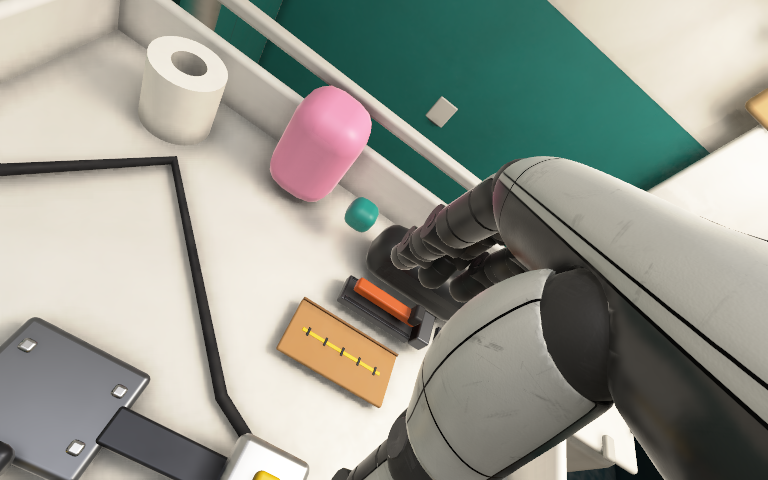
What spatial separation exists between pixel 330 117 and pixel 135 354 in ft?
1.320

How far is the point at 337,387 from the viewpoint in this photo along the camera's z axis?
0.618 meters

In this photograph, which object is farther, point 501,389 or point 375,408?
point 375,408

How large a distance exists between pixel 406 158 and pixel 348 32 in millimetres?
662

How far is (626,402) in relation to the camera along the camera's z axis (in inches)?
3.25

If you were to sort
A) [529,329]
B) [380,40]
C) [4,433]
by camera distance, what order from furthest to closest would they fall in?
[380,40] → [4,433] → [529,329]

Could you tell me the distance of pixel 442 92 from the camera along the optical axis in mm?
1886

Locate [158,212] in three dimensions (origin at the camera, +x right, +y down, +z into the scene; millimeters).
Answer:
(-327, -40, 605)

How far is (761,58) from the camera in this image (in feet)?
4.835

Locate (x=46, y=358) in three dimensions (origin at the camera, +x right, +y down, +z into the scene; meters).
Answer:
(-0.349, 0.122, 0.430)

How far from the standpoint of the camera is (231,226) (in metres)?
0.657

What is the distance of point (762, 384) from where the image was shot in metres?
0.063

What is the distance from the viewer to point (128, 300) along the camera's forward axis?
528 mm

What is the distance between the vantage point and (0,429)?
387 mm

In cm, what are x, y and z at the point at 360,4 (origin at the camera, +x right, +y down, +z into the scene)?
(-9.7, -97.6, 172.8)

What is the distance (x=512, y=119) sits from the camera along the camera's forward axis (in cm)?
187.8

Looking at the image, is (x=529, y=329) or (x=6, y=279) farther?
(x=6, y=279)

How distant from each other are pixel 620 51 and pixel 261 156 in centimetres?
150.1

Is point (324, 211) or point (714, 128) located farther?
point (714, 128)

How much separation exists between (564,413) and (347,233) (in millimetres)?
692

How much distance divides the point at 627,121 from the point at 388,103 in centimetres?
104.1

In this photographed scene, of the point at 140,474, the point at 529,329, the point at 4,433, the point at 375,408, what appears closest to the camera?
the point at 529,329

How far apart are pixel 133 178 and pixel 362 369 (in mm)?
440
